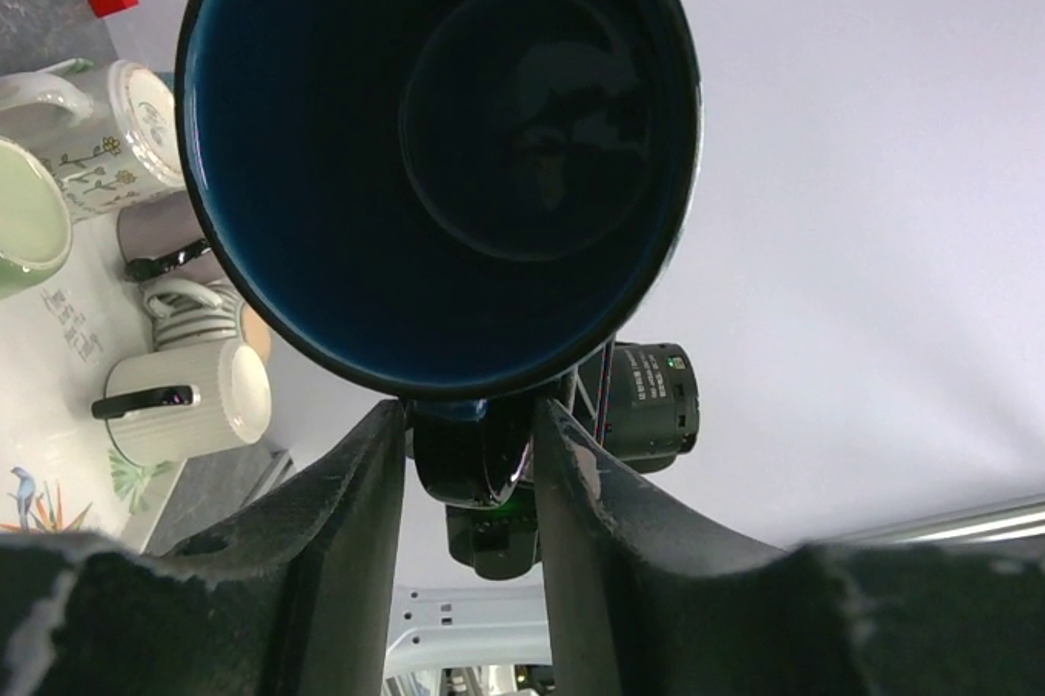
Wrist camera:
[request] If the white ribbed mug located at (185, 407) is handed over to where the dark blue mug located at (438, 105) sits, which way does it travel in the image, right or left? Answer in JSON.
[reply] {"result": "right"}
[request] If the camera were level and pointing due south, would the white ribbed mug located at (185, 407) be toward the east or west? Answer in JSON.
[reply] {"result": "east"}
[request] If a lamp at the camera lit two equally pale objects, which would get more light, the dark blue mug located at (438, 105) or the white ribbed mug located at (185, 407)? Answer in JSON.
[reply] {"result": "the dark blue mug"}
